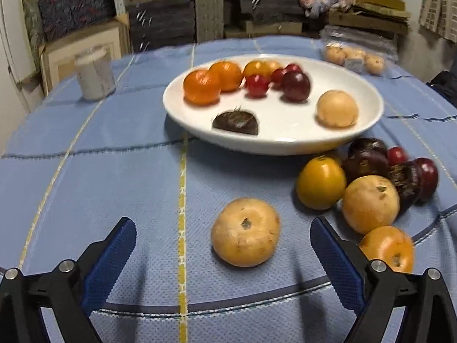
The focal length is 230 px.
Which is nearer the left edge of the frame, the tan round fruit at (x=245, y=231) or the yellow fruit at (x=321, y=183)?

the tan round fruit

If this picture were rotated 90 degrees counterclockwise, which of the yellow fruit at (x=321, y=183) or the small red tomato at (x=258, y=84) would be further left?

the small red tomato

Imagine walking toward the camera from a point far beyond both objects along its line of sight. Which would you reach second, the yellow fruit at (x=321, y=183) or the small red tomato at (x=258, y=84)?

the yellow fruit

